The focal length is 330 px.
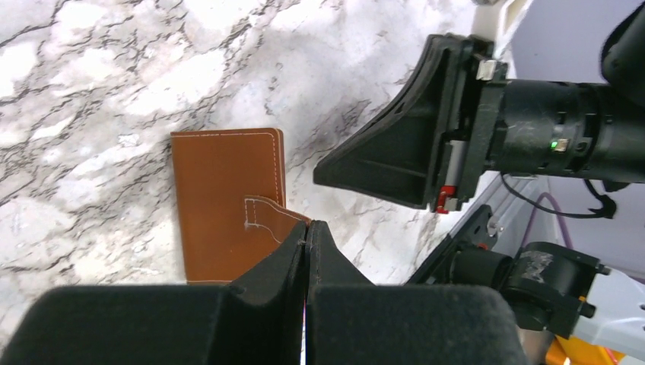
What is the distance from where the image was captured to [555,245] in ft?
1.140

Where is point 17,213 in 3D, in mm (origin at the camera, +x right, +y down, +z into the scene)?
(-166, 14, 176)

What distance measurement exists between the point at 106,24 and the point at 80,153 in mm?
76

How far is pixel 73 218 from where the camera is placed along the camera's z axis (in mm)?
190

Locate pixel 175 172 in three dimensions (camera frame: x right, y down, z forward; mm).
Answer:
(-98, -10, 215)

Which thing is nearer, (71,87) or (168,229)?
(71,87)

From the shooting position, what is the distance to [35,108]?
0.176m

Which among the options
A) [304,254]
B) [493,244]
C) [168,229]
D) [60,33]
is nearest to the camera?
[304,254]

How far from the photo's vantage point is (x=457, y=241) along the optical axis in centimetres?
43.1

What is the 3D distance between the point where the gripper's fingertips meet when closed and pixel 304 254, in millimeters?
44

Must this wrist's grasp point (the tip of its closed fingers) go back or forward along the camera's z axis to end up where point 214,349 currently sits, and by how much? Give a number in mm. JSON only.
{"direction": "back", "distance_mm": 117}

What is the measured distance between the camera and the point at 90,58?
0.614ft

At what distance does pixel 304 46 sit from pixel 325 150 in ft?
0.293

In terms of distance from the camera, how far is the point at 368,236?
1.115ft

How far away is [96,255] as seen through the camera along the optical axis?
199 millimetres

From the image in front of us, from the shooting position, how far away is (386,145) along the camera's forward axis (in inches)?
8.14

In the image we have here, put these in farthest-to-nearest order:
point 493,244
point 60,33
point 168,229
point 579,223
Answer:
point 579,223
point 493,244
point 168,229
point 60,33

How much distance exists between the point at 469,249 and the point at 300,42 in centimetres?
32.0

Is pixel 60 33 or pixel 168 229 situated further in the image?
pixel 168 229

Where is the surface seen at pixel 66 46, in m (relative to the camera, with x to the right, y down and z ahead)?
(-0.144, -0.078, 0.181)

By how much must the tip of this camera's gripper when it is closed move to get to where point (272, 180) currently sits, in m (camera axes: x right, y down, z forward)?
(-0.025, -0.022, 0.051)

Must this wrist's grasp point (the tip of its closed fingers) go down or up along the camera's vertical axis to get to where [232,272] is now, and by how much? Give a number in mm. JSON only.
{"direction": "down", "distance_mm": 38}

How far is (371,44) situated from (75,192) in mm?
266

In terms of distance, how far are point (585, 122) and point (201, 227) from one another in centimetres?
23.4

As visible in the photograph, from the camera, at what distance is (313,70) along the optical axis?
0.278m

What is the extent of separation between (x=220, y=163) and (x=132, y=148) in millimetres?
56

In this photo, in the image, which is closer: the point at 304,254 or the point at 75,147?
the point at 304,254
